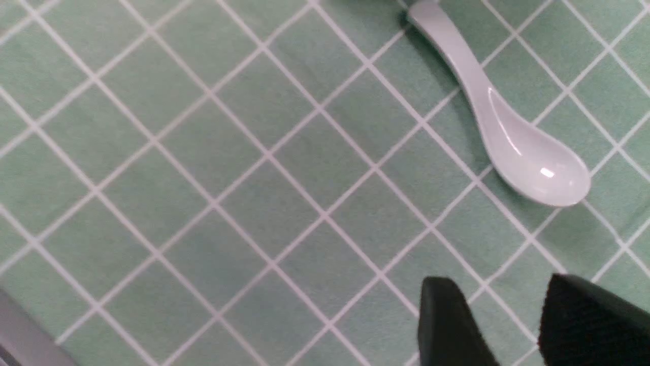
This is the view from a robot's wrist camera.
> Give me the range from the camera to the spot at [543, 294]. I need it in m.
0.276 m
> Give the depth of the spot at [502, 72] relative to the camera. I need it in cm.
28.1 cm
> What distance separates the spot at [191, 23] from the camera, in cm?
26.0 cm
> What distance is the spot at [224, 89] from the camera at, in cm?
25.9 cm
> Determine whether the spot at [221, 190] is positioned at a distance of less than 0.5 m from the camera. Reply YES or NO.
YES
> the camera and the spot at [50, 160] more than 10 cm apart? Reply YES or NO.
YES
